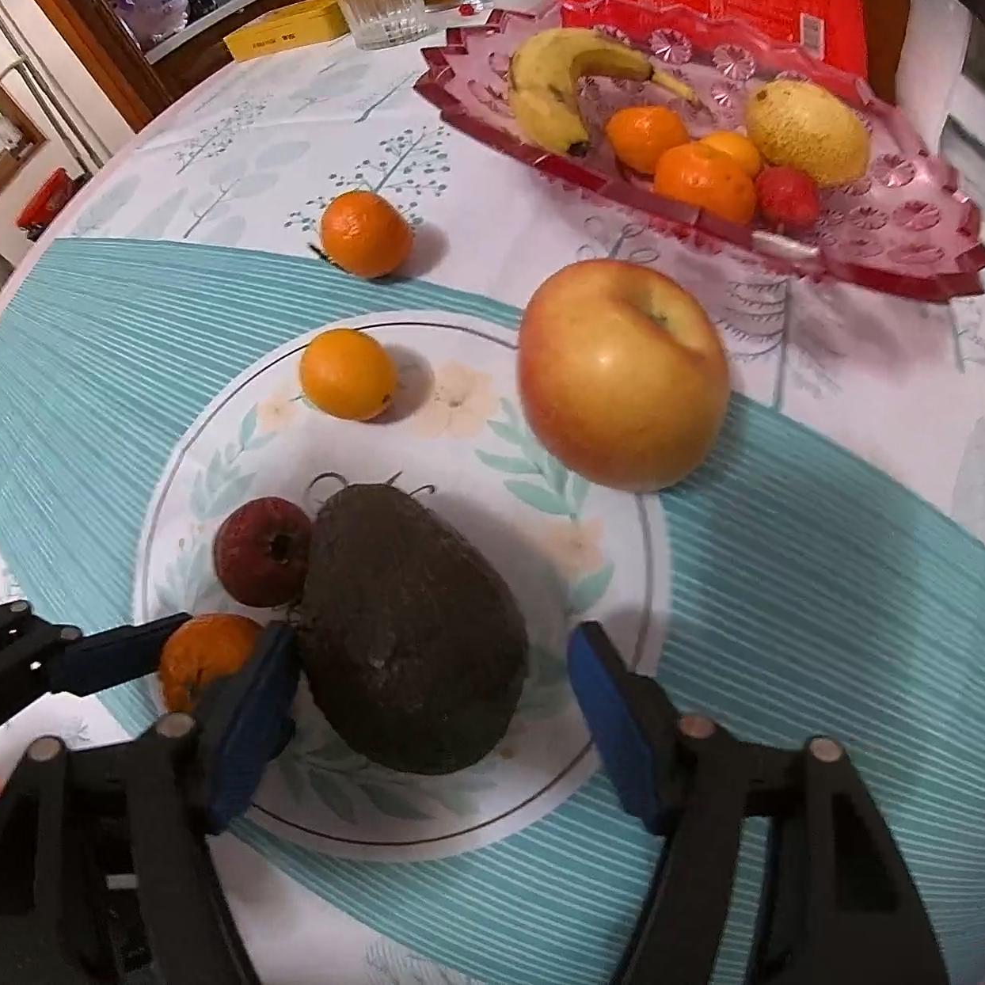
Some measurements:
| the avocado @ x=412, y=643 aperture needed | 0.06 m |
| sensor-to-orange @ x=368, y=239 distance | 0.17 m |
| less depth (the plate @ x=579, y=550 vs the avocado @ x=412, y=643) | the avocado |
